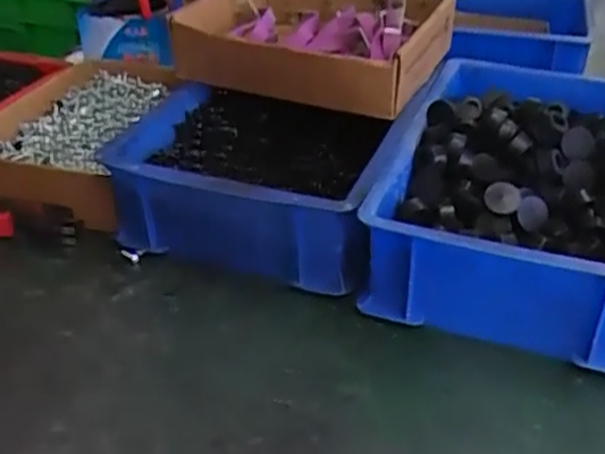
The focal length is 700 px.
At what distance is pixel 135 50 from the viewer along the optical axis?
0.747 m

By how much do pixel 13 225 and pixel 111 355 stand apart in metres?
0.167

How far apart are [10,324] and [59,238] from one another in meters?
0.096

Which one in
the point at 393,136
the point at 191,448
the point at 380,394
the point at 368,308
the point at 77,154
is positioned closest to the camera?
the point at 191,448

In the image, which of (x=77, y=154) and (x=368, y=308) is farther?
(x=77, y=154)

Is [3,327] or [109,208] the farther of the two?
[109,208]

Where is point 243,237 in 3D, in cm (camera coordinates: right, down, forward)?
(-4.2, 0.8, 50.0)

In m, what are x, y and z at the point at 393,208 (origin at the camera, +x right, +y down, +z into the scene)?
(0.064, -0.013, 0.490)

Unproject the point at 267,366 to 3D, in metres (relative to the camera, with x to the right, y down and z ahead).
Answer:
(-0.022, 0.089, 0.451)

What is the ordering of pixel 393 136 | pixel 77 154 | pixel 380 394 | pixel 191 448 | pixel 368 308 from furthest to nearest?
pixel 77 154, pixel 393 136, pixel 368 308, pixel 380 394, pixel 191 448

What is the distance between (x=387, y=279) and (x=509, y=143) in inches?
6.10

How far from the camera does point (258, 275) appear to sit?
1.691 ft

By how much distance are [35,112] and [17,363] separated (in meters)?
0.290

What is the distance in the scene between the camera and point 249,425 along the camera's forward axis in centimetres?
41.6

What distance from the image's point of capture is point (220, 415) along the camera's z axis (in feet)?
1.378

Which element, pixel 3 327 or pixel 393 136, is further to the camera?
pixel 393 136

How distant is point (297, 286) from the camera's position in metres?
0.505

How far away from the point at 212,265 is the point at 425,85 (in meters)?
0.251

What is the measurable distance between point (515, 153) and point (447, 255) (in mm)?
135

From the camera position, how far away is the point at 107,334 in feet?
1.593

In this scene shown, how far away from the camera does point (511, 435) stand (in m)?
0.413

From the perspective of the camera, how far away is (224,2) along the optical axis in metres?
0.714

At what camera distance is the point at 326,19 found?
0.678 metres
